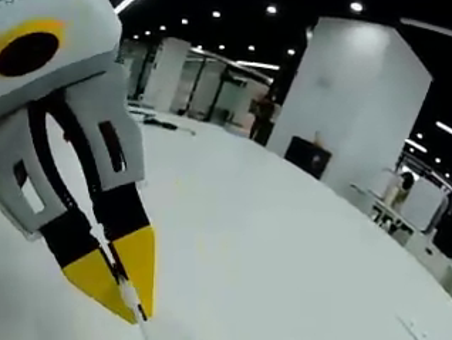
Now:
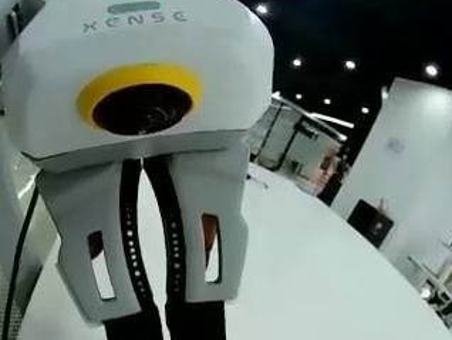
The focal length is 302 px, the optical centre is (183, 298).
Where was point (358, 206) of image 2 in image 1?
[293, 143]
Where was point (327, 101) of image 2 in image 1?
[251, 48]
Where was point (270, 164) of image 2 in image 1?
[200, 116]
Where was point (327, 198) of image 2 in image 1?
[261, 139]
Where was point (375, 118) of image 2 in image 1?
[302, 58]
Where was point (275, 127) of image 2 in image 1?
[200, 80]
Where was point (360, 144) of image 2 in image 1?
[288, 84]
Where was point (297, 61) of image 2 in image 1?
[217, 13]
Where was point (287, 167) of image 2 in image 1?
[218, 116]
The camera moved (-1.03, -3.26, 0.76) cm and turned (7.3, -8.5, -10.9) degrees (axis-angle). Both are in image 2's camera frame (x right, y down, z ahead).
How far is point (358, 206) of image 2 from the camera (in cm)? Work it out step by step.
Match in image 1: (293, 143)
Lens distortion: too large to triangulate
Estimated depth ≈ 222.9 cm
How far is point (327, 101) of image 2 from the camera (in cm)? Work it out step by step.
Match in image 1: (251, 48)
Lens distortion: too large to triangulate
Estimated depth ≈ 399.9 cm
